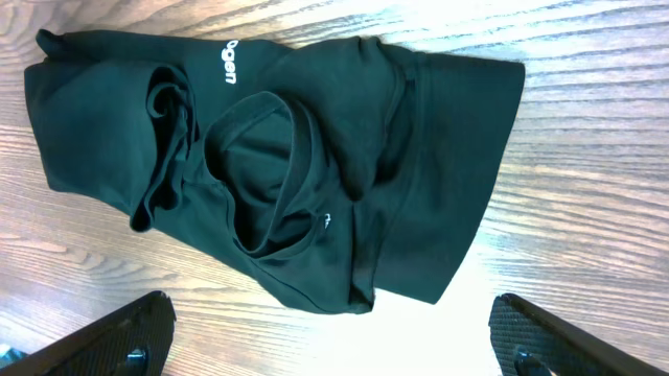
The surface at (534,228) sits 24.0 centimeters from the camera.
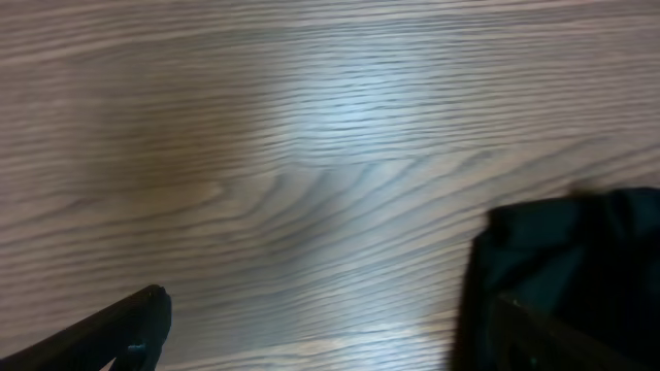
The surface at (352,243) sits 23.2 centimeters from the camera.
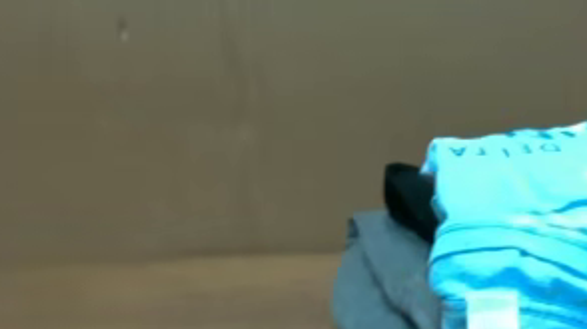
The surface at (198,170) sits 66.5 centimeters from the camera.
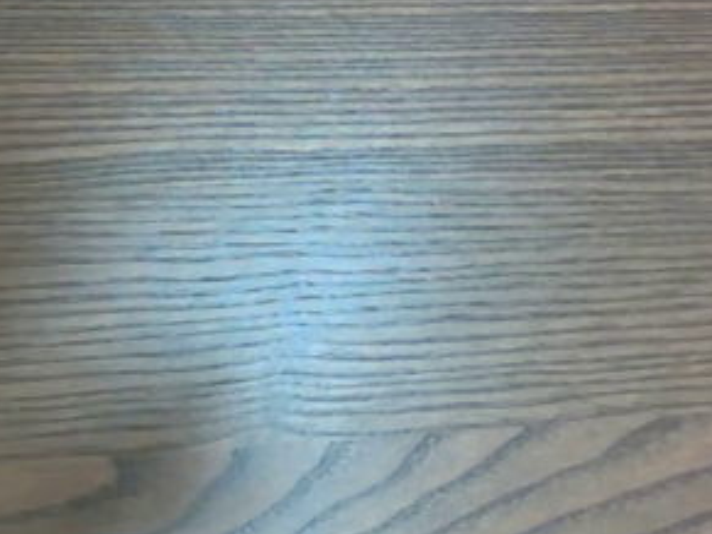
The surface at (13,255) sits 21.8 centimeters from the camera.
